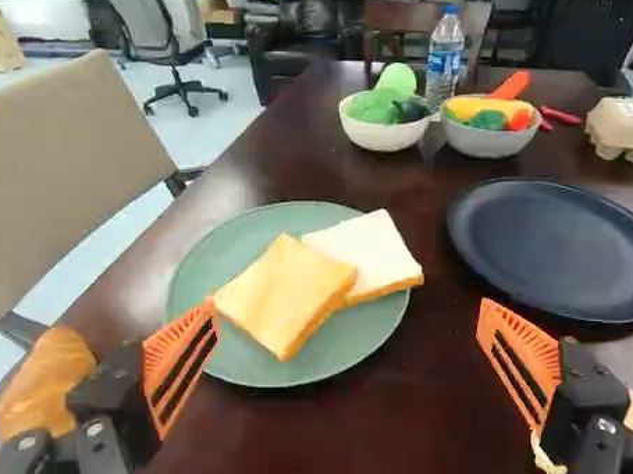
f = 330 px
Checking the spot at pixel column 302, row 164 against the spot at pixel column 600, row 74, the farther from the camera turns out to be the spot at pixel column 600, row 74.
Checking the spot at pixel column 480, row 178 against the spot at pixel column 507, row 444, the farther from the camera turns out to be the spot at pixel column 480, row 178.
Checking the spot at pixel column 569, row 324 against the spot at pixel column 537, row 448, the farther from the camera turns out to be the spot at pixel column 569, row 324.
